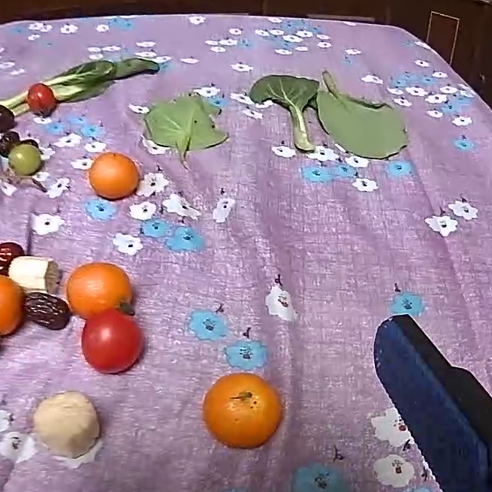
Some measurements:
If the orange at (241, 408)'s image x-coordinate (increasing rightward) were mistakenly reported using the red tomato at (112, 340)'s, would the value be too small or too large?
(1) too small (2) too large
1
In a mirrored copy of this image, which would be further right, the red tomato at (112, 340) or the orange at (241, 408)?
(1) the orange (2) the red tomato
2
